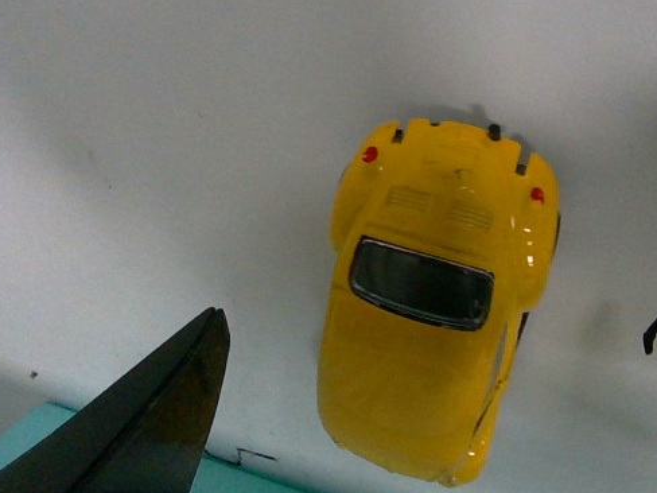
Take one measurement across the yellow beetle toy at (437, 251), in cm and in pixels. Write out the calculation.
Physical size ≈ 7.3 cm
Edge pixels: (384, 467), (470, 123)
Apparent size = √((470 − 384)² + (467 − 123)²) = 355 px
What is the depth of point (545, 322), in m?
0.131
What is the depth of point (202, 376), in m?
0.087
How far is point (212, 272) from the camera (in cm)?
16.7
